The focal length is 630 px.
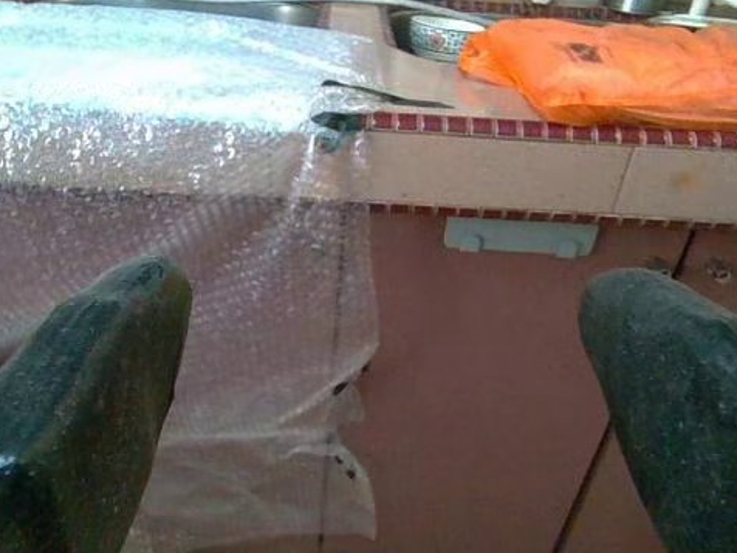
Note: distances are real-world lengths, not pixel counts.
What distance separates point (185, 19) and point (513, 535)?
2.606 ft

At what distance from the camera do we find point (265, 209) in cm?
50.3

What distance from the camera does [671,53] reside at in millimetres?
507

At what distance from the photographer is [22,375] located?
0.208 ft

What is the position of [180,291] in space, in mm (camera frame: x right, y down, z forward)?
(-29, 2, 94)

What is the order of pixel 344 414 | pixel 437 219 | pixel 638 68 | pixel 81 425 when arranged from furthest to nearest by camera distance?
pixel 344 414 > pixel 437 219 > pixel 638 68 > pixel 81 425

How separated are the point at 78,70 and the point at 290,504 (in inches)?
24.42

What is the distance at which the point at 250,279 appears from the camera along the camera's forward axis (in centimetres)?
54.5

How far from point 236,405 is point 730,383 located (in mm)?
634

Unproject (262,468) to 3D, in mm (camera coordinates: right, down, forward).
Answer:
(-135, 243, 793)

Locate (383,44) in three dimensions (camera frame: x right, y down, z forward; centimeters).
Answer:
(1.6, -25.5, 67.6)

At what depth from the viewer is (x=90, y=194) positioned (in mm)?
491

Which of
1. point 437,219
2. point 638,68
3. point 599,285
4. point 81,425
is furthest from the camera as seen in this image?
point 437,219

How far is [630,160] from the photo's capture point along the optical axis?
19.78 inches

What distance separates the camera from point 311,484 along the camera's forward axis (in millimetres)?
823

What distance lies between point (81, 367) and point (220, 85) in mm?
446

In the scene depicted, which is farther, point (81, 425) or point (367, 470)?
point (367, 470)

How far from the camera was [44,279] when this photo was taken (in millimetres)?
535

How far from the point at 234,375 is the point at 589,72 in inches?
16.75

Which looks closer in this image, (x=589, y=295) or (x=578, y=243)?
(x=589, y=295)

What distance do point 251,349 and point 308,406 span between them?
0.101 m

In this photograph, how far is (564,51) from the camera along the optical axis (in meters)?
0.497
